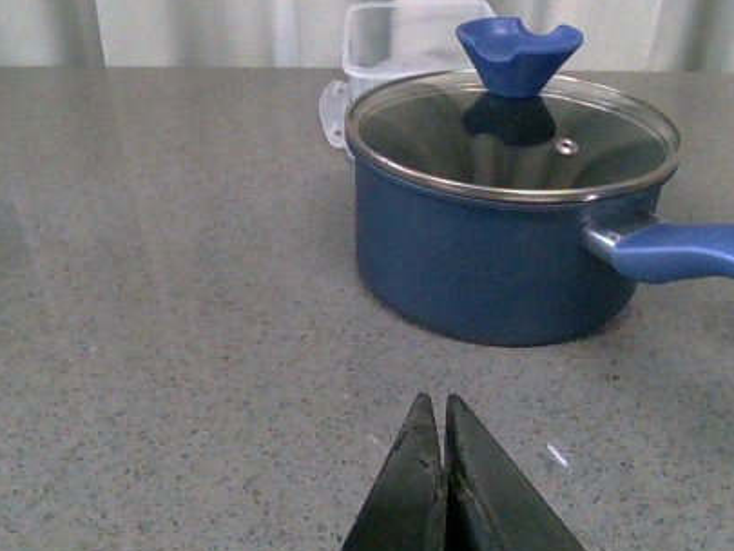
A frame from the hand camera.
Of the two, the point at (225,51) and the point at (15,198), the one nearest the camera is the point at (15,198).
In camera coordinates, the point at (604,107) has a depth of 0.399 meters.
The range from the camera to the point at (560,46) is 0.334 meters.
